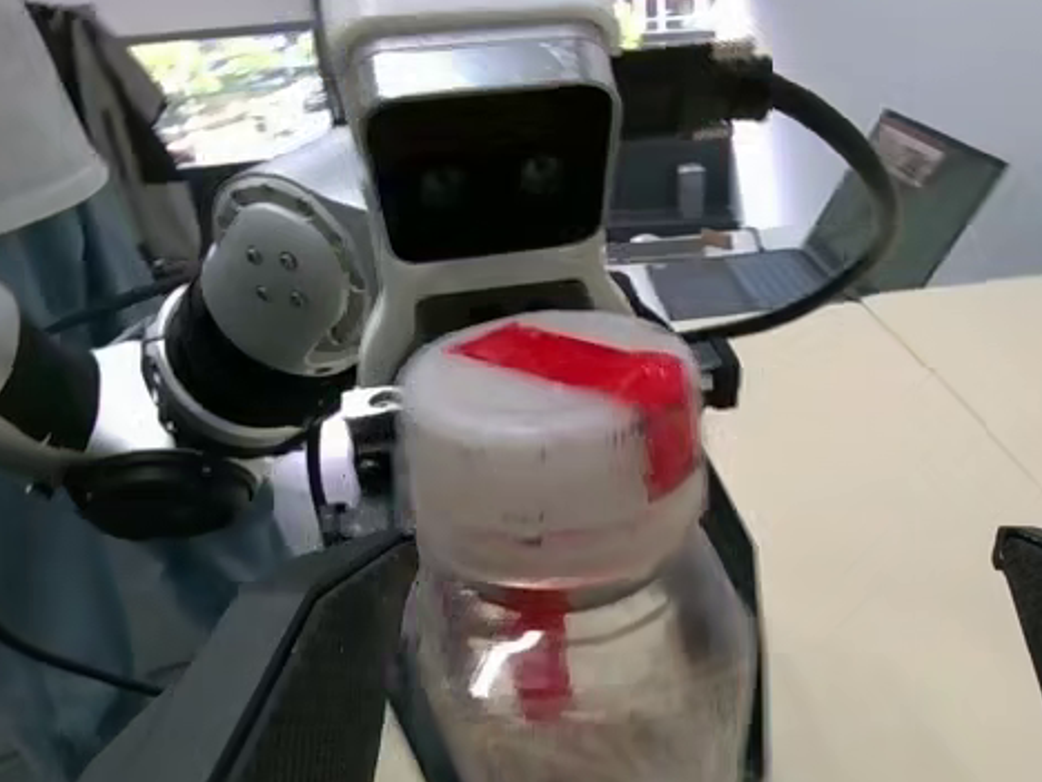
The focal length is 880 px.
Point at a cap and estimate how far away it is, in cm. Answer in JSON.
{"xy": [553, 462], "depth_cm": 9.1}
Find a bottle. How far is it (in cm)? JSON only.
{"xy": [577, 620], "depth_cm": 10.2}
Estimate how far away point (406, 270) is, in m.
0.160
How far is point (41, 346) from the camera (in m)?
0.288
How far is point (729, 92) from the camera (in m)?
0.152
